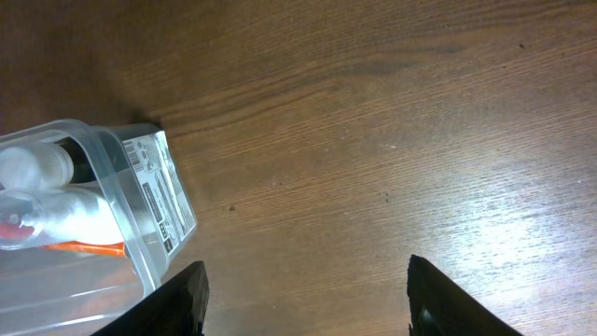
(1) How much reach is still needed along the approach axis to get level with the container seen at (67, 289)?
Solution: 17.1 cm.
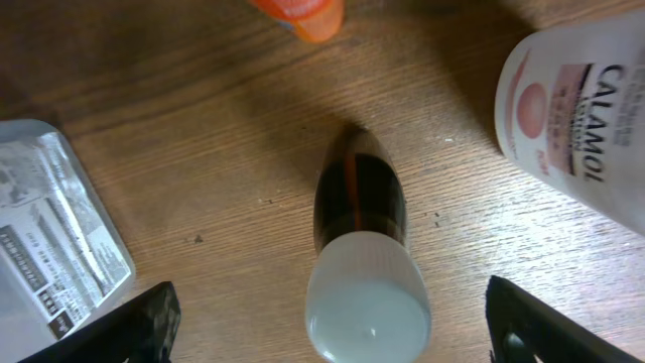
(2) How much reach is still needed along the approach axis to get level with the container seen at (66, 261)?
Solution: 5.2 cm.
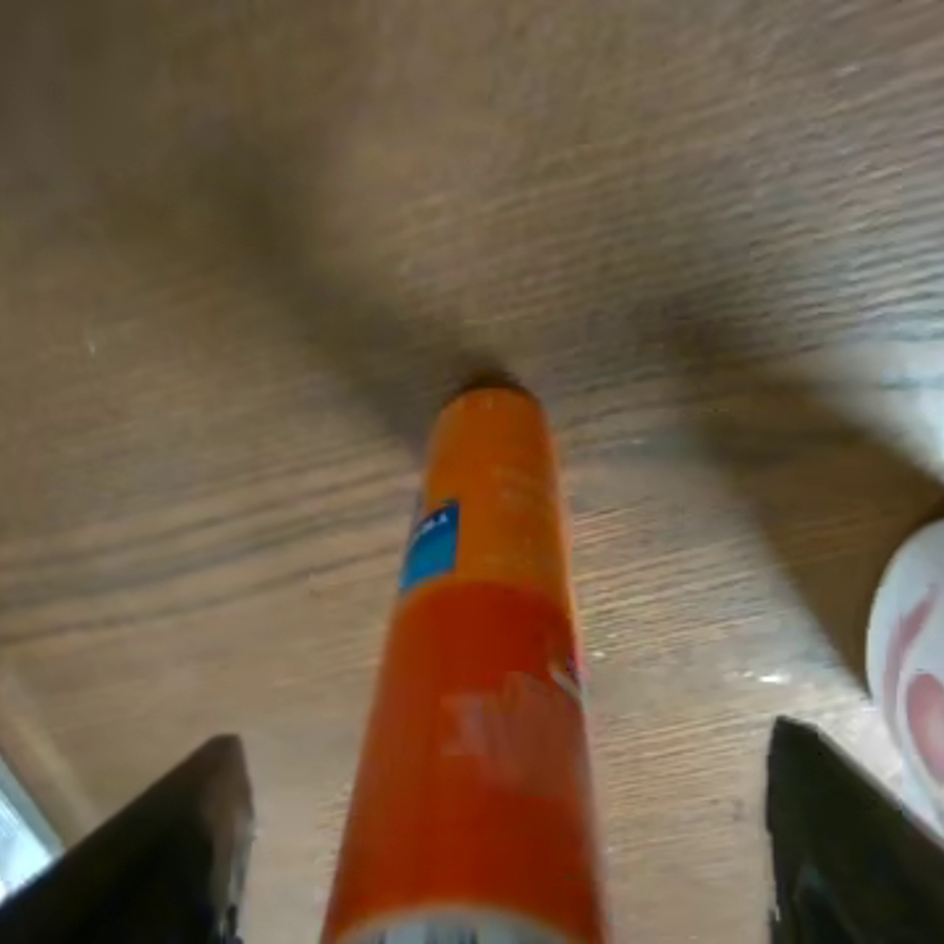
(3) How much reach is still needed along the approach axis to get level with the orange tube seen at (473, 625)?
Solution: 1.7 cm.
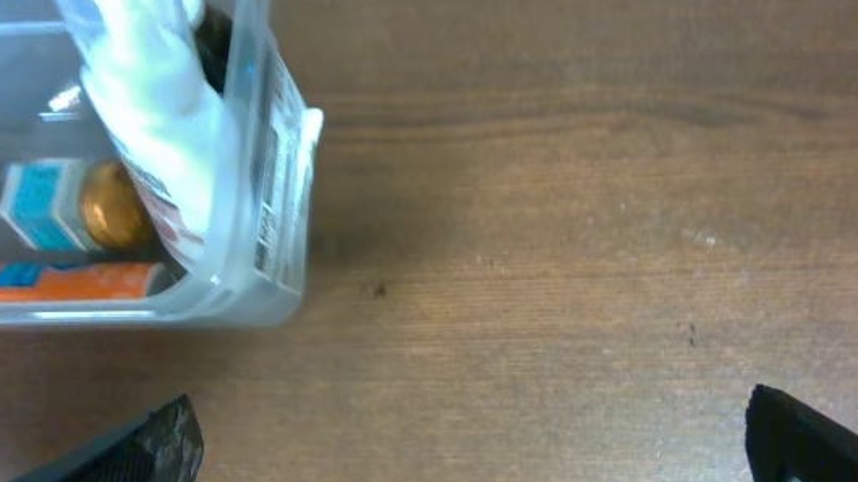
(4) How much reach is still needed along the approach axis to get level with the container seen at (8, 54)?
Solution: 16.8 cm.
